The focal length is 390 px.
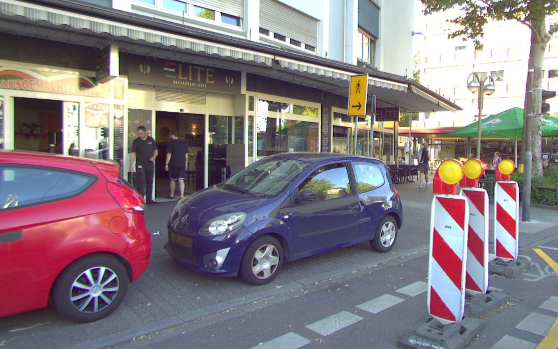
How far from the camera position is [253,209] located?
4515 millimetres

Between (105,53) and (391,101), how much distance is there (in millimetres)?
12789

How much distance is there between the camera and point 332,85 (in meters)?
13.3

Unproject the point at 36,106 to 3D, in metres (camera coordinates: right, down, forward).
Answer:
(-7.30, -2.00, 12.54)

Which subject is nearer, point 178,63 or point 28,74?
point 28,74

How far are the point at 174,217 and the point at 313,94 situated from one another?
9286mm

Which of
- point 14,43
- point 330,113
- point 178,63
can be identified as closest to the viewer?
point 14,43

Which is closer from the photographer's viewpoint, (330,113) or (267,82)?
(267,82)

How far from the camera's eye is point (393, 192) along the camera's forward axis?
6121mm

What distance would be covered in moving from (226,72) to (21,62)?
4.48 m

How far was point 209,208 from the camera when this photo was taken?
466cm

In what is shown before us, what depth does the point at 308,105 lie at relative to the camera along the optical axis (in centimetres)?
1379

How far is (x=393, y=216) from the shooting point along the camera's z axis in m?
6.10

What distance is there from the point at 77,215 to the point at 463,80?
113 feet

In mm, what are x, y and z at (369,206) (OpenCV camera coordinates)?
(1338, 456, 5736)

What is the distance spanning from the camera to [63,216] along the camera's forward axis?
3493 millimetres

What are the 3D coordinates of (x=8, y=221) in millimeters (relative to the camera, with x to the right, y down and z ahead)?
(-2069, 344, 3237)

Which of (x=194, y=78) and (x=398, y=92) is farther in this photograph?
(x=398, y=92)

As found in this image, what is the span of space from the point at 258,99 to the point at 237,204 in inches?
282

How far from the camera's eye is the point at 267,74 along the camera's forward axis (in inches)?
455

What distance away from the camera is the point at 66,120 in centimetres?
870

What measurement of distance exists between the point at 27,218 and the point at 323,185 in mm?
4533

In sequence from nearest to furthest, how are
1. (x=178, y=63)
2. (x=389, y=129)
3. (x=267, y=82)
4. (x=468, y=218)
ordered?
1. (x=468, y=218)
2. (x=178, y=63)
3. (x=267, y=82)
4. (x=389, y=129)
